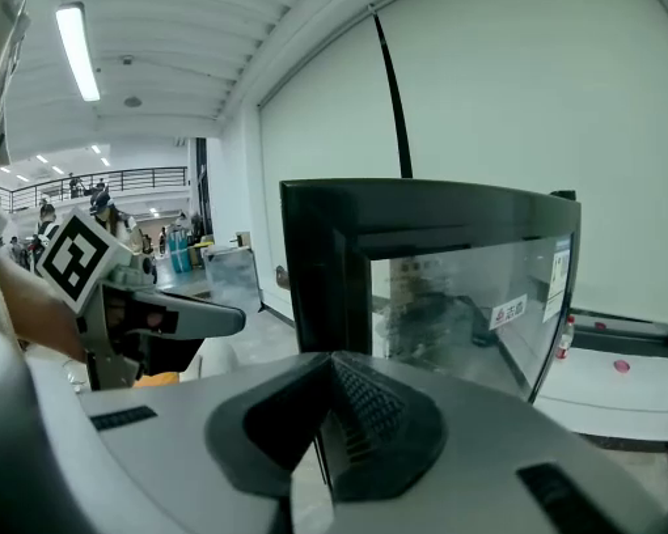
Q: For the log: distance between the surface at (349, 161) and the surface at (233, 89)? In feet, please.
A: 7.0
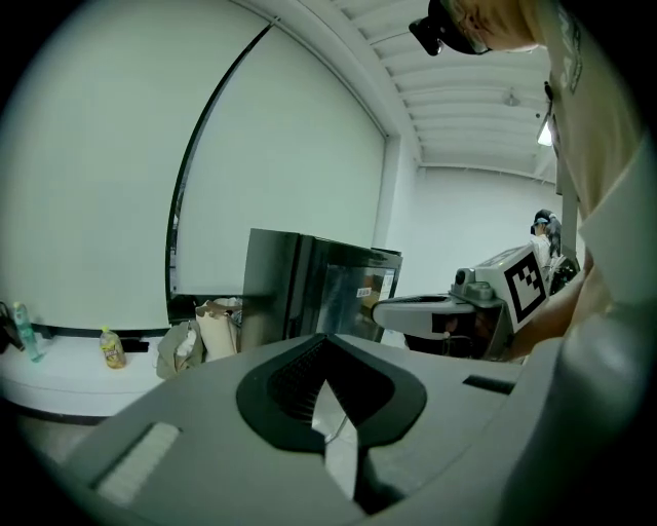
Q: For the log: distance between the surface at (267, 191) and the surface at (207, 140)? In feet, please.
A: 1.4
